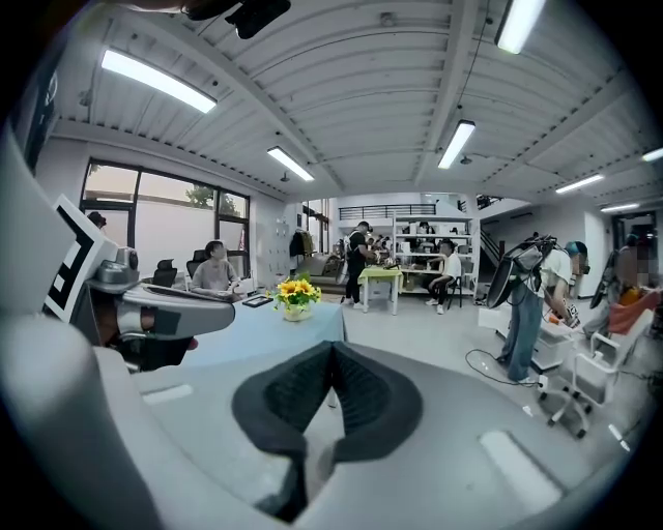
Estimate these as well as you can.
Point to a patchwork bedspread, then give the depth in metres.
Not found
Any table in view?
Yes
